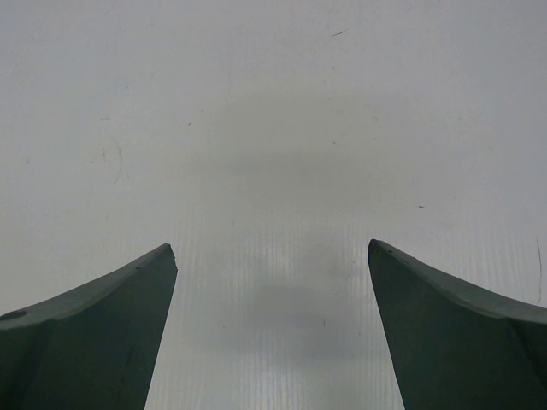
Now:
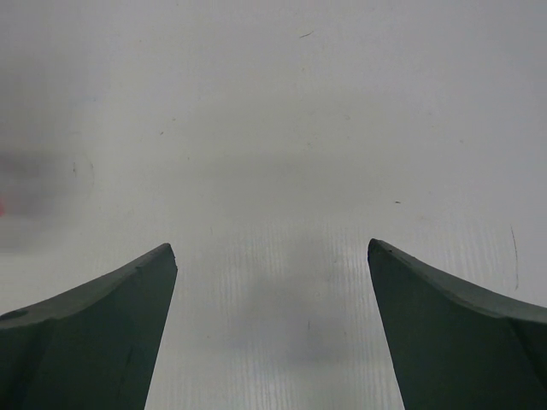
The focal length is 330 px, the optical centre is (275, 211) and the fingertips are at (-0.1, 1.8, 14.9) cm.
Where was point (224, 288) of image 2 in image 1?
[242, 282]
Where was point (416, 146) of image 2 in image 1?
[443, 151]
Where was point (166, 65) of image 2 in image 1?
[197, 56]
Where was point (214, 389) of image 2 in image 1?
[225, 381]
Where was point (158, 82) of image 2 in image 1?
[189, 73]
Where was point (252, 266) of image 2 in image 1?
[271, 262]
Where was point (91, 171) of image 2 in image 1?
[120, 156]
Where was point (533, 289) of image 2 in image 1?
out of view
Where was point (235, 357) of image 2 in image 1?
[248, 350]
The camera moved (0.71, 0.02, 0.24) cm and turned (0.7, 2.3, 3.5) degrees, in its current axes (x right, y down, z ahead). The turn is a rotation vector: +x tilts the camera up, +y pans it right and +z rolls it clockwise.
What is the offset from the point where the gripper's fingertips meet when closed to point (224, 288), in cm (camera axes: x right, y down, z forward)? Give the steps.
In image 1: (242, 282)
Lens distortion: small
With the camera's turn undone = (242, 282) rotated by (-0.7, -2.3, -3.5) degrees = (233, 289)
Shift in x = 233 - 224 = 9 px, too small to triangulate
Depth ≈ 26.7 cm
Right of the camera = (x - centre x) · depth / focal length = (224 - 275) · 26.7 / 330 = -4.1 cm
Down from the camera = (y - centre y) · depth / focal length = (288 - 211) · 26.7 / 330 = 6.2 cm
From the fingertips = (right, down, depth) - fingertips = (-4.1, 6.2, 26.7) - (-0.1, 1.8, 14.9) = (-4.0, 4.4, 11.8) cm
Would the fingertips close on that exact spot? no
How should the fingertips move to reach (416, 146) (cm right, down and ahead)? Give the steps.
In image 1: (443, 151)
Lens distortion: small
With the camera's turn undone = (443, 151) rotated by (-0.7, -2.3, -3.5) degrees = (423, 147)
Shift in x = 423 - 416 = 7 px, too small to triangulate
Depth ≈ 27.9 cm
Right of the camera = (x - centre x) · depth / focal length = (416 - 275) · 27.9 / 330 = 11.9 cm
Down from the camera = (y - centre y) · depth / focal length = (146 - 211) · 27.9 / 330 = -5.5 cm
From the fingertips = (right, down, depth) - fingertips = (11.9, -5.5, 27.9) - (-0.1, 1.8, 14.9) = (12.0, -7.3, 13.0) cm
Would the fingertips close on that exact spot? no
